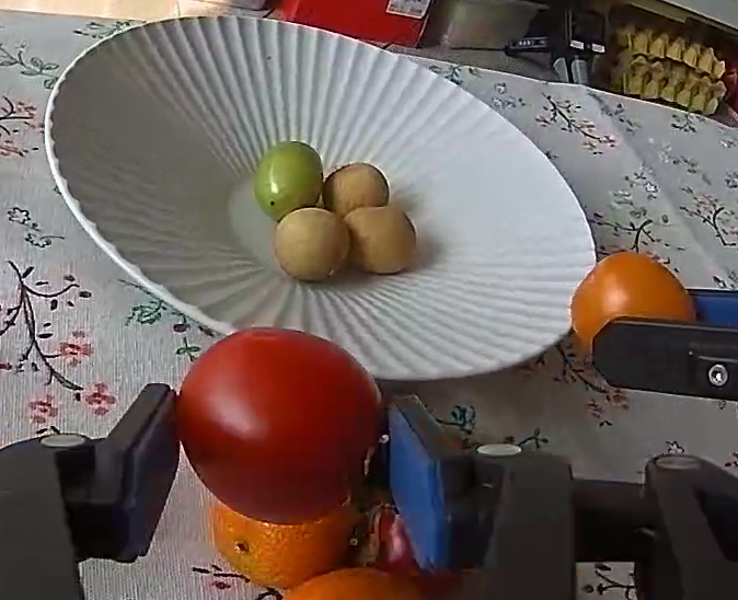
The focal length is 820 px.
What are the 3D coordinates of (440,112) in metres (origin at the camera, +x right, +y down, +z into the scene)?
(0.033, -0.083, 0.358)

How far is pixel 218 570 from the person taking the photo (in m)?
0.205

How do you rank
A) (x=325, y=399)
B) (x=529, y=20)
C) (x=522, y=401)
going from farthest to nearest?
(x=529, y=20)
(x=522, y=401)
(x=325, y=399)

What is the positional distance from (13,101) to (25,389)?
0.147m

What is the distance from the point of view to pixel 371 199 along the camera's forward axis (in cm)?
30.7

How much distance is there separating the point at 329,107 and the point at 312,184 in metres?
0.065

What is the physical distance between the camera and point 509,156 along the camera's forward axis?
344 mm

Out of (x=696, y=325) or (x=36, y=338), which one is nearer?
(x=696, y=325)

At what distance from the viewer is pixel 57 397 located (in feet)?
0.741

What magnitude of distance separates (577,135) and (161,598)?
0.364 meters

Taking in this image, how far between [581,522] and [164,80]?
10.28 inches

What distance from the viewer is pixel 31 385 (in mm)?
224

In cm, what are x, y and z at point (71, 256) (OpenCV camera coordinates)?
(-9.8, -1.3, 25.8)

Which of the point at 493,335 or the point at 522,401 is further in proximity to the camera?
the point at 522,401

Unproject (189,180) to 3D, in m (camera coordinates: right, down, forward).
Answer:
(-0.066, -0.044, 0.294)

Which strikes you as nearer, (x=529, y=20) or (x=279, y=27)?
(x=279, y=27)

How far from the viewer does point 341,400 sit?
14.3 centimetres

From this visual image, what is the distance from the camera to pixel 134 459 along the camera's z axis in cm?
11.2

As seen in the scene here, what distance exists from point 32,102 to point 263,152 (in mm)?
101

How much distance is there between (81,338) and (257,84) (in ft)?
0.488

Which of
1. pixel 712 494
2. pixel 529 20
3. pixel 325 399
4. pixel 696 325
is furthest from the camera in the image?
pixel 529 20

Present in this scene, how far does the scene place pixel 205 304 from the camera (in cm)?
22.0

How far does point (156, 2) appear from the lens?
1122 mm
